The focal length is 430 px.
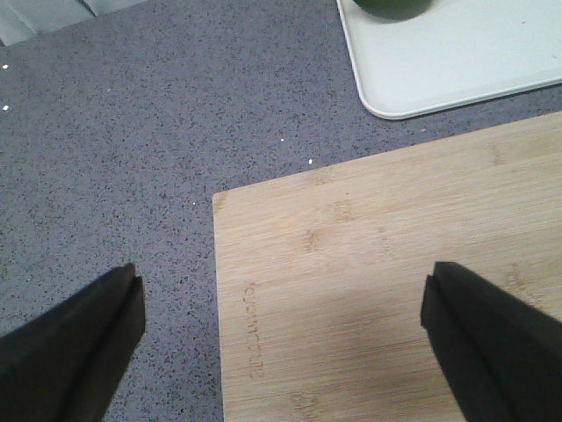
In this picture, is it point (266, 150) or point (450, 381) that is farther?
point (266, 150)

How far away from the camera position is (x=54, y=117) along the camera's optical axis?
498mm

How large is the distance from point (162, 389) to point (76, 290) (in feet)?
0.408

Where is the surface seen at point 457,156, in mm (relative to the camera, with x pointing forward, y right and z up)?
(342, 139, 28)

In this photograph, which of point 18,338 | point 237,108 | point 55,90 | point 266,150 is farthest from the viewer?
point 55,90

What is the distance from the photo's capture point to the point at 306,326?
12.10 inches

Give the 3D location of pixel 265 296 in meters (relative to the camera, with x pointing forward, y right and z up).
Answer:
(0.324, -0.012, -0.079)

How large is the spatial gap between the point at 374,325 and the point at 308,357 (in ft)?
0.165

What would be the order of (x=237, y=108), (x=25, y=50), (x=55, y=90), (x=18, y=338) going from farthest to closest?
1. (x=25, y=50)
2. (x=55, y=90)
3. (x=237, y=108)
4. (x=18, y=338)

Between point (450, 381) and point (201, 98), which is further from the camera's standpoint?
point (201, 98)

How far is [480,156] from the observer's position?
0.337 m

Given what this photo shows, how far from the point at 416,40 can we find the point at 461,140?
0.131 metres

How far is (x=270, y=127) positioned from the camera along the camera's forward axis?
0.419 m

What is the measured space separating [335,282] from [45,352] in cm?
26.3

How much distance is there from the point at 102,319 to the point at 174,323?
0.912 ft

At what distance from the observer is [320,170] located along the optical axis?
0.364 m

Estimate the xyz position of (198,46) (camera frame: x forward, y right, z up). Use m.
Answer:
(0.499, -0.097, 0.168)

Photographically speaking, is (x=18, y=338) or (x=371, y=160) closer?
(x=18, y=338)

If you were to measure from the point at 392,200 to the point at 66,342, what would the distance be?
0.291m

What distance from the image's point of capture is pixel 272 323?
314 millimetres

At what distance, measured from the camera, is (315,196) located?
0.354 meters

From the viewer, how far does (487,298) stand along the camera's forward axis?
8.5 centimetres

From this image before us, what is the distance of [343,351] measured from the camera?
0.294 meters
